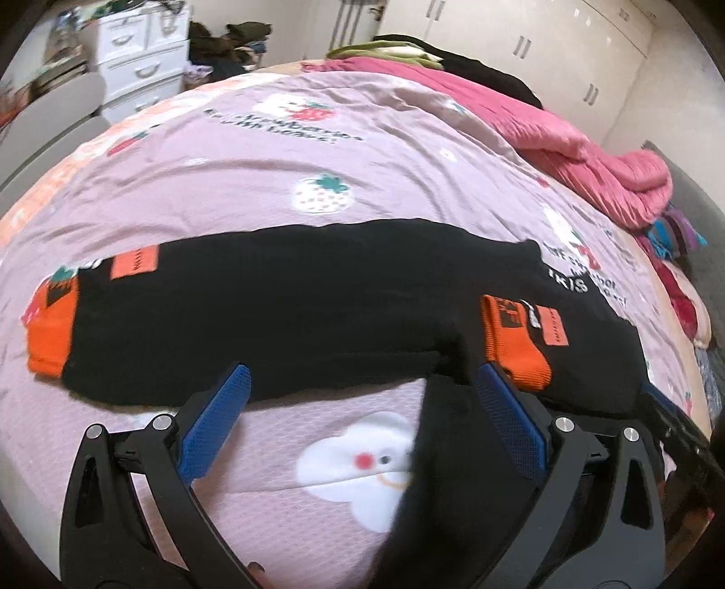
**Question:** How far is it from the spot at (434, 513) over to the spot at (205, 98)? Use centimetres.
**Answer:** 68.7 cm

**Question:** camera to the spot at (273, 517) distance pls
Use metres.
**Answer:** 0.101 m

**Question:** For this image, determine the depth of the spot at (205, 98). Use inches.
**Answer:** 15.9 in

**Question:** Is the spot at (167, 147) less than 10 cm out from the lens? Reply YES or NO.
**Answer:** NO

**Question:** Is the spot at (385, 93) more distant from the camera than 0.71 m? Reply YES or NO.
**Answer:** NO

